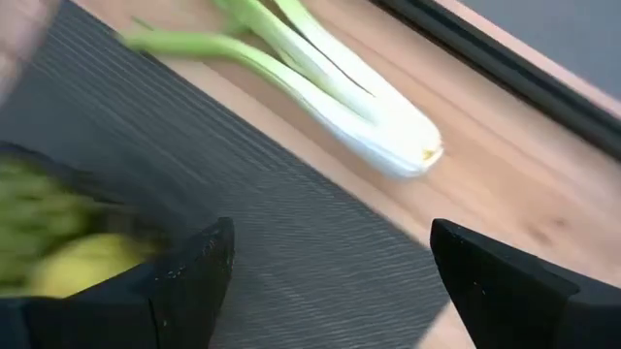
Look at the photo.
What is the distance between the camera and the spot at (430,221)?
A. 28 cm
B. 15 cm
A. 28 cm
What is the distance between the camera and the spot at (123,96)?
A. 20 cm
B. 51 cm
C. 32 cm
C. 32 cm
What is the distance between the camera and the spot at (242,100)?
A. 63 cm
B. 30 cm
B. 30 cm
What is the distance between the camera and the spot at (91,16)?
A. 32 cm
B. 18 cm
A. 32 cm
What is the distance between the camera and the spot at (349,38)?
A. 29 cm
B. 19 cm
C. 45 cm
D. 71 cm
A. 29 cm
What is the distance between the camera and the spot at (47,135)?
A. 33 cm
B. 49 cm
A. 33 cm
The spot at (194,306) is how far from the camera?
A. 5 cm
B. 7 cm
B. 7 cm
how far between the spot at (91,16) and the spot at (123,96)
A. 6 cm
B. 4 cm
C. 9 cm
C. 9 cm
